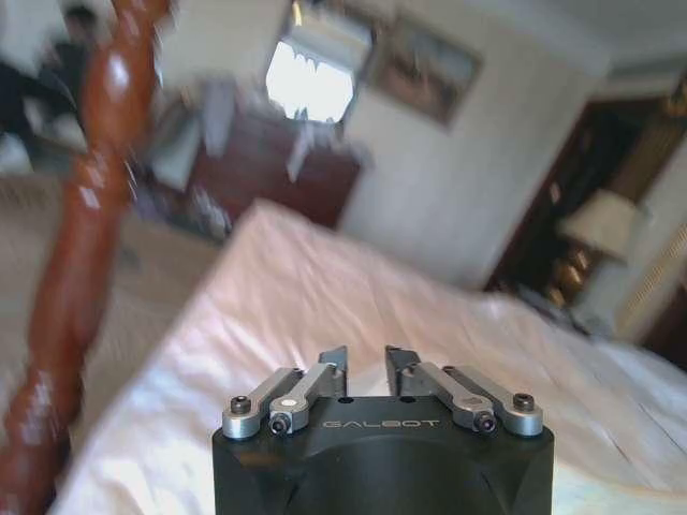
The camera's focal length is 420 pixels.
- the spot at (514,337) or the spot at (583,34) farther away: the spot at (583,34)
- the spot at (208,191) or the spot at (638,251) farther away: the spot at (208,191)
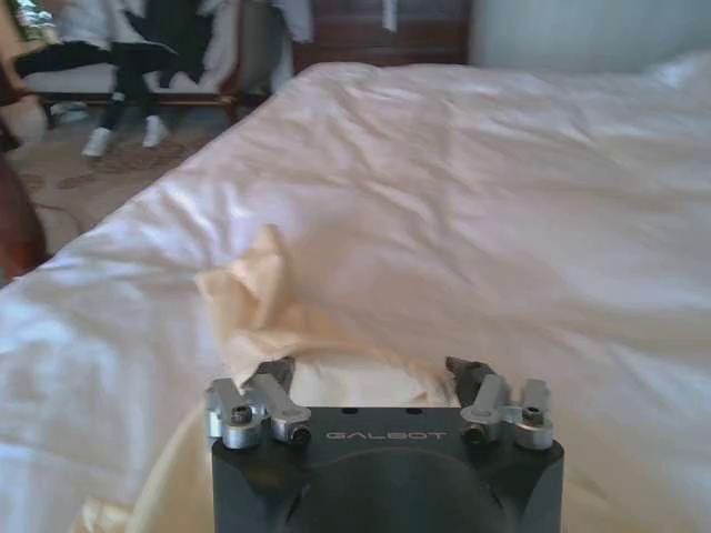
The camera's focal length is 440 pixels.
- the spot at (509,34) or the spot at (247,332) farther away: the spot at (509,34)
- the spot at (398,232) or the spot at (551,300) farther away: the spot at (398,232)
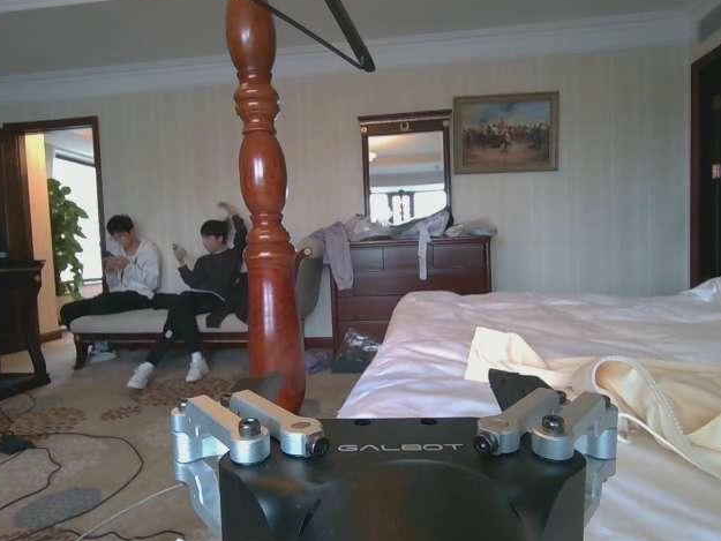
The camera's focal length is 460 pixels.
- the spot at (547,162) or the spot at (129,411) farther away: the spot at (547,162)
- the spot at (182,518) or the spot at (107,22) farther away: the spot at (107,22)
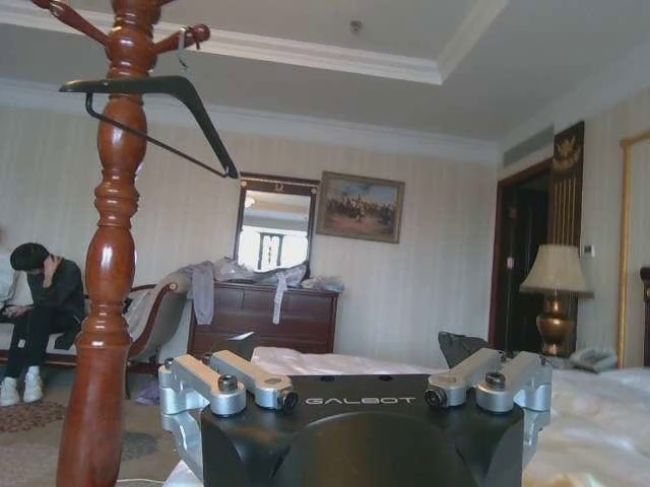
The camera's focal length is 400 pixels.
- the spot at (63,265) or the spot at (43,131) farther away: the spot at (43,131)
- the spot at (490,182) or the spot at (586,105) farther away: the spot at (490,182)
